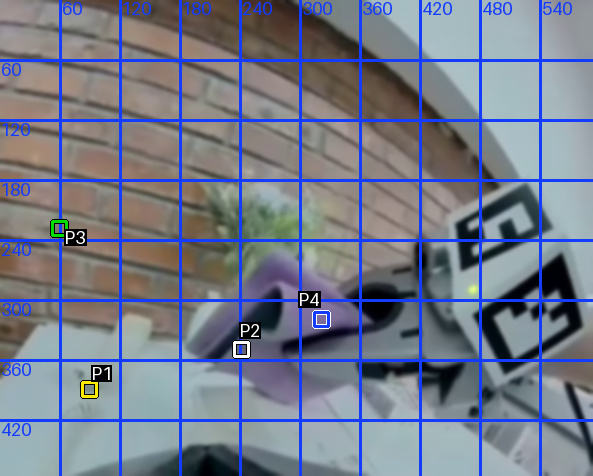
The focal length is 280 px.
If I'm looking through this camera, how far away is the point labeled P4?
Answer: 7.6 inches
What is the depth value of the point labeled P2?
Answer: 8.4 inches
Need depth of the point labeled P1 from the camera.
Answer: 9.0 inches
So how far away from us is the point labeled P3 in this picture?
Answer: 13.5 inches
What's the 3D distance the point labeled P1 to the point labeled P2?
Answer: 7.8 inches
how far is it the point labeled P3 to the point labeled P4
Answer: 16.1 inches
